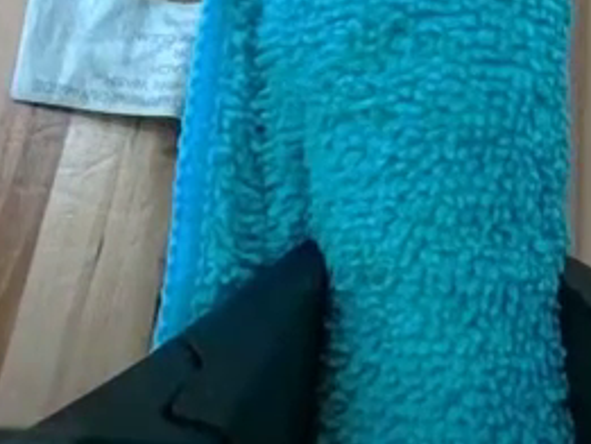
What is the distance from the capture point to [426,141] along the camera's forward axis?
0.308 feet

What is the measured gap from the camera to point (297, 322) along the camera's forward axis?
3.38 inches

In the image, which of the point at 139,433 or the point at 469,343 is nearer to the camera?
the point at 139,433

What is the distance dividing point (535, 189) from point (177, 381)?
0.053 metres

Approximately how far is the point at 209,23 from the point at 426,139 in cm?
3.8

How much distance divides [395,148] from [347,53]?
15 millimetres

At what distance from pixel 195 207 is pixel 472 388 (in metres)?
0.045

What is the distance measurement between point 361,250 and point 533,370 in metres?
0.026

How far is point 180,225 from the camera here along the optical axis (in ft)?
0.347

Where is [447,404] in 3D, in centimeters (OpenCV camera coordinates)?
(1.8, 2.2, 8.9)

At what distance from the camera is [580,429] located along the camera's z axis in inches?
3.40

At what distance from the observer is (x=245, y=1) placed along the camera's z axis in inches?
4.28

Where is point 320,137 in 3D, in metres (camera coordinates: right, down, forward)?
(0.004, -0.012, 0.100)

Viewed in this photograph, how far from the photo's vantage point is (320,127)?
0.327 feet

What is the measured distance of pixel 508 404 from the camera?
89 millimetres

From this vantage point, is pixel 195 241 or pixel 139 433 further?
pixel 195 241

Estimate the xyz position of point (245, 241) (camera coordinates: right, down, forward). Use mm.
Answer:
(-7, 3, 104)

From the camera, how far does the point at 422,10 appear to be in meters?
0.096

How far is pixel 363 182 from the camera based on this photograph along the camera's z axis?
9.6 cm
